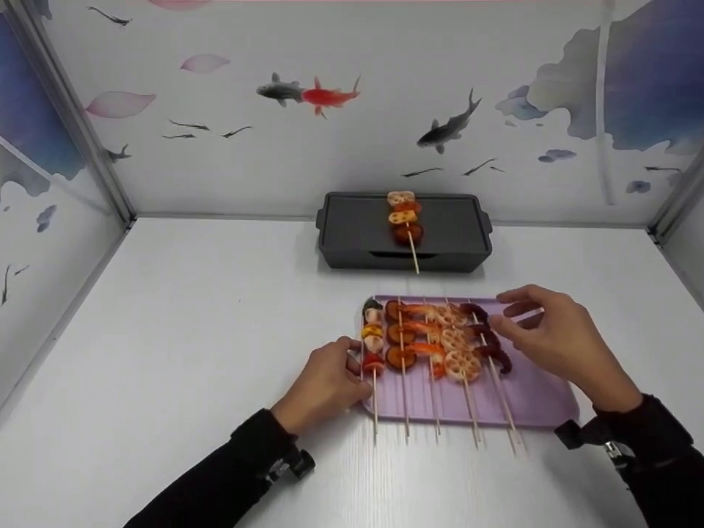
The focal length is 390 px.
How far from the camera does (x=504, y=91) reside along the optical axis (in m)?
0.708

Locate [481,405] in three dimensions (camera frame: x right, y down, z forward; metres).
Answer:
(0.186, 0.204, 0.573)

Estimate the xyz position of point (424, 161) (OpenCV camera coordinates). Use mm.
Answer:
(147, -209, 807)

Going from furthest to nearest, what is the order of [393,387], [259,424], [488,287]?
[488,287] → [393,387] → [259,424]

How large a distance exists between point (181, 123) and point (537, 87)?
0.670 meters

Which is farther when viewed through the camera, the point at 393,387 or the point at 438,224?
the point at 438,224

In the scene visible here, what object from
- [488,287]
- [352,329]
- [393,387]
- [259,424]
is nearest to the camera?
[259,424]

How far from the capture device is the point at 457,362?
1.980ft

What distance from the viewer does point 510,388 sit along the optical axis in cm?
59.4

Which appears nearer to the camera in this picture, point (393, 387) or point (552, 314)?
point (552, 314)

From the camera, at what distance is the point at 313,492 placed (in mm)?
485

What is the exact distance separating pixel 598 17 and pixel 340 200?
0.508 metres

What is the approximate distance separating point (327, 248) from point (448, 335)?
0.256m

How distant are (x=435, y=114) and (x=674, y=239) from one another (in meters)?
0.581

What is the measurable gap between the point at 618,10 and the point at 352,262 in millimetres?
567

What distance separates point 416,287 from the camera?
2.411ft

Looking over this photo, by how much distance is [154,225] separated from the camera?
86.5cm

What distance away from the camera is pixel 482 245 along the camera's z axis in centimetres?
71.6

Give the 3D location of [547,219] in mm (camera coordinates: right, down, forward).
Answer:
(433, -99, 890)

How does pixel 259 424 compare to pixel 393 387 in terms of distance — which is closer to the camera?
pixel 259 424

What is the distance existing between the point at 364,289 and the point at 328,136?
0.314 m

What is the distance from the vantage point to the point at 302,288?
2.380 feet

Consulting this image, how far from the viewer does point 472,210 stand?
78.8cm
